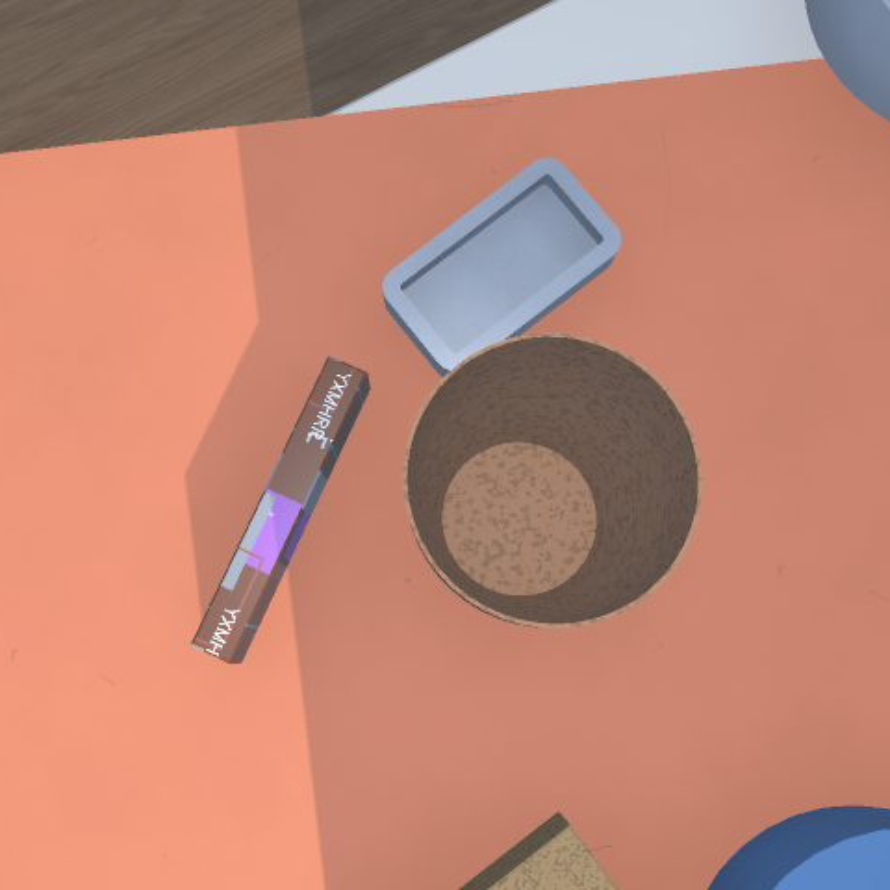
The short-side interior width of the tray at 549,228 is 3.1 centimeters.
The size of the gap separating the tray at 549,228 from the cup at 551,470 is 2.4 centimeters.
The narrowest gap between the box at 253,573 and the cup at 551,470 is 3.4 centimeters.
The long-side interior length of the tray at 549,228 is 6.6 centimeters.
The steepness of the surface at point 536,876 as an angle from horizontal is 0°.
